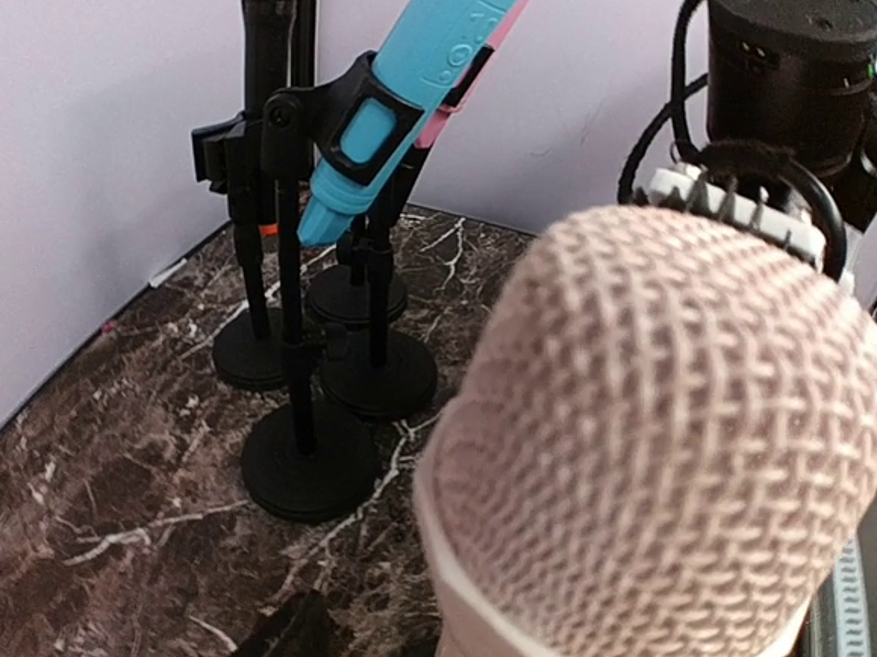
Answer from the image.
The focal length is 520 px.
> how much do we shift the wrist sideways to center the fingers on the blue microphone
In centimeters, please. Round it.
1 to the left
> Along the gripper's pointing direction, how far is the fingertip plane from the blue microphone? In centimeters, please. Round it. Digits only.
13
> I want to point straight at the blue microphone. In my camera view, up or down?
up
